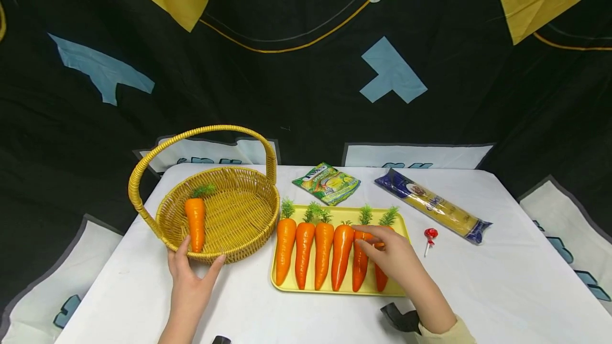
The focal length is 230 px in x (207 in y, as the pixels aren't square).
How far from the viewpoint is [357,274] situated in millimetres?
465

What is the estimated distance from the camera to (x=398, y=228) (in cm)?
55.8

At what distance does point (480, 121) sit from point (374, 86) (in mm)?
298

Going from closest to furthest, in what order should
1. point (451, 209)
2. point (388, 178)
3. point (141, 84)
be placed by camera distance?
point (141, 84), point (451, 209), point (388, 178)

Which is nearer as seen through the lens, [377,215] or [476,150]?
[377,215]

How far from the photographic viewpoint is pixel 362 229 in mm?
417

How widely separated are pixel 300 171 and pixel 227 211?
238mm

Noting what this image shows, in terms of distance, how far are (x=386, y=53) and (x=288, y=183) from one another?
423 mm

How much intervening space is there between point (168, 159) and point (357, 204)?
0.56 meters

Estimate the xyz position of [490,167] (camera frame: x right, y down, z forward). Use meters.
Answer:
(0.547, -0.013, 0.714)

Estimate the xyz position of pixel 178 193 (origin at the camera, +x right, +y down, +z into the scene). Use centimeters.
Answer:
(-31.1, 5.7, 54.0)

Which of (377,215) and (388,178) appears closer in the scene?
(377,215)

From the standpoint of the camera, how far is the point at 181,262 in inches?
15.48

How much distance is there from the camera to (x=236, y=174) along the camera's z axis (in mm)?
600

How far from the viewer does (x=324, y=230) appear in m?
0.51

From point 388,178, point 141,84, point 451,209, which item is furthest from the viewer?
point 388,178

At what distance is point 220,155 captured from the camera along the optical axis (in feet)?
2.25

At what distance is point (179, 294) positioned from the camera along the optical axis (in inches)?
14.83

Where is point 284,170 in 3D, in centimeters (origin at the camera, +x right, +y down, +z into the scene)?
(-8.7, -0.3, 72.6)

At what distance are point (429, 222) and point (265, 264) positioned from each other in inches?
15.72

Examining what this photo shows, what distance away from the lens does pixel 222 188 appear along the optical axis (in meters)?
0.62

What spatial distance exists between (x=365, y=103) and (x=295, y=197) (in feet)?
1.04

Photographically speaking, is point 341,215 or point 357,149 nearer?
point 341,215
